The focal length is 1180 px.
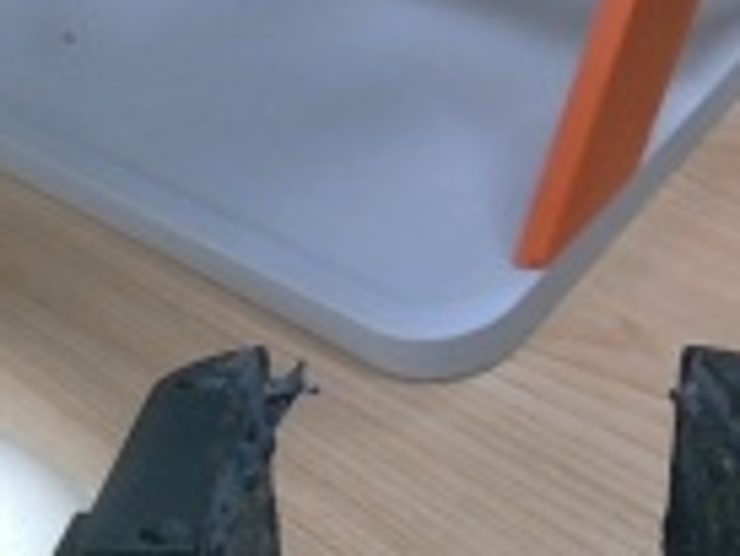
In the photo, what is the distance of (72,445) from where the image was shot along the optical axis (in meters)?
0.244

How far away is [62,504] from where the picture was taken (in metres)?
0.163

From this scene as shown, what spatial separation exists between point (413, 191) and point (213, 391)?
0.564ft

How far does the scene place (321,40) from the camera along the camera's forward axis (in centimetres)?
31.5

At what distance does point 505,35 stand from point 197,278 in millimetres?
101

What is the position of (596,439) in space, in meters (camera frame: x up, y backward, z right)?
(-0.031, -0.225, 0.044)

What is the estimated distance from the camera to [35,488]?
0.163m

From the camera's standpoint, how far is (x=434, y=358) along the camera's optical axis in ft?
0.776

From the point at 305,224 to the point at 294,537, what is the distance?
0.076 metres

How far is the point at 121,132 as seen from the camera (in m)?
0.301

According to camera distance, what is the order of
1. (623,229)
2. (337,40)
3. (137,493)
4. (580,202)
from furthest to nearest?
(337,40), (623,229), (580,202), (137,493)

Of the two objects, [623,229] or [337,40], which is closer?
[623,229]

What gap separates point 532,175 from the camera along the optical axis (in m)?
0.264

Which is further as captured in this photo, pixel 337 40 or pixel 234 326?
pixel 337 40

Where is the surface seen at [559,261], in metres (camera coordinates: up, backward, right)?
(0.003, -0.244, 0.039)

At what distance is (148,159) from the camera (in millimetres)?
292

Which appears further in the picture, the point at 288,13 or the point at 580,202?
the point at 288,13

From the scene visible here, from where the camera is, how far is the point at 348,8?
0.323 m

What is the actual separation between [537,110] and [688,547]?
18.8 centimetres

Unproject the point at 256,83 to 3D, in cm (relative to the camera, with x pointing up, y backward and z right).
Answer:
(4.9, -30.5, -2.9)

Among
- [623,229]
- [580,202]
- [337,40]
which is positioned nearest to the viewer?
[580,202]

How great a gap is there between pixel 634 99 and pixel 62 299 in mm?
136

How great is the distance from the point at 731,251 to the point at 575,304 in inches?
1.44
